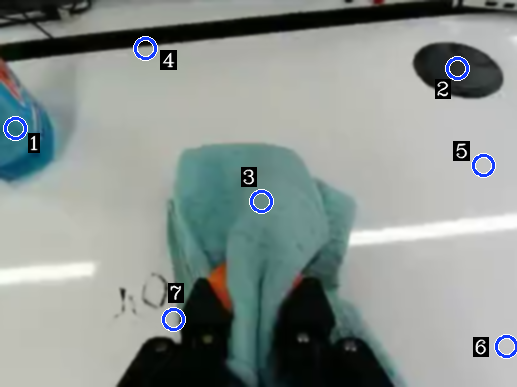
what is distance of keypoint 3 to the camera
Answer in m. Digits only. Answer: 0.140
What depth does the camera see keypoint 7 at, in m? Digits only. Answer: 0.194
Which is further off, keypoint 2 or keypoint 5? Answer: keypoint 2
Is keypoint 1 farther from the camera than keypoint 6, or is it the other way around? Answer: keypoint 1
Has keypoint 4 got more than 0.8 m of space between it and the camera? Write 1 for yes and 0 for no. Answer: 0
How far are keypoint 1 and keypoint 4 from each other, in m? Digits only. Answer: 0.178
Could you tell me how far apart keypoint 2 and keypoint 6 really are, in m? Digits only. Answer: 0.276
